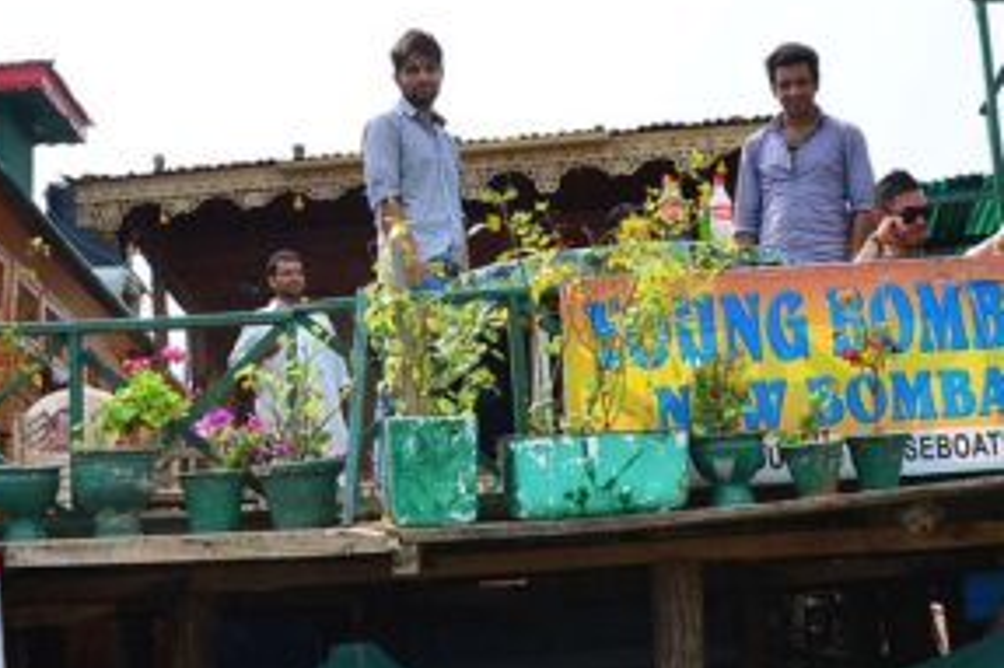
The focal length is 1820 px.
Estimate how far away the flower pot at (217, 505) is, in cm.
744.5
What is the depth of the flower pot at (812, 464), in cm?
734.4
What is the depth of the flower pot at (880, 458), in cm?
738.7
